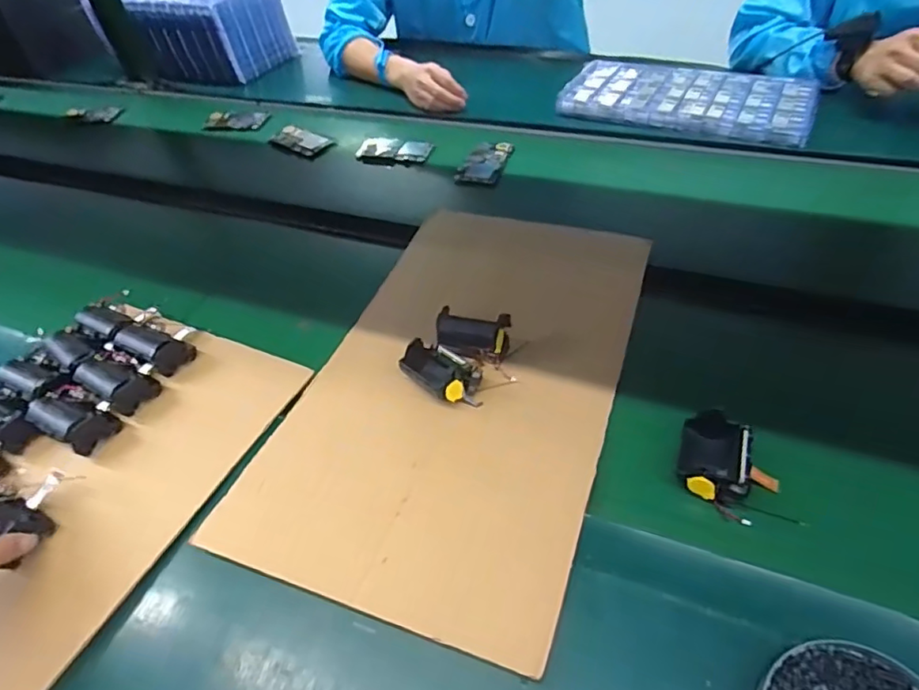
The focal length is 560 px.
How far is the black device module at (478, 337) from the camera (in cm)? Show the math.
Endpoints: (435, 328), (509, 338)
True size ~ 7.8 cm
Apparent size = sqrt((509 - 435)**2 + (338 - 328)**2) = 75 px
Distance = focal length * true size / apparent size = 560 * 7.8 / 75 = 58.2 cm
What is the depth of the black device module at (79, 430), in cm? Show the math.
Endpoints: (27, 405), (114, 435)
True size ~ 9.1 cm
Apparent size = sqrt((114 - 27)**2 + (435 - 405)**2) = 92 px
Distance = focal length * true size / apparent size = 560 * 9.1 / 92 = 55.4 cm
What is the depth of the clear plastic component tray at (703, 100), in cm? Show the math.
Endpoints: (558, 93), (814, 121)
True size ~ 44.6 cm
Apparent size = sqrt((814 - 558)**2 + (121 - 93)**2) = 258 px
Distance = focal length * true size / apparent size = 560 * 44.6 / 258 = 96.8 cm
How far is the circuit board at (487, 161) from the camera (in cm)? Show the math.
Endpoints: (454, 181), (513, 145)
True size ~ 11.0 cm
Apparent size = sqrt((513 - 454)**2 + (181 - 145)**2) = 69 px
Distance = focal length * true size / apparent size = 560 * 11.0 / 69 = 89.3 cm
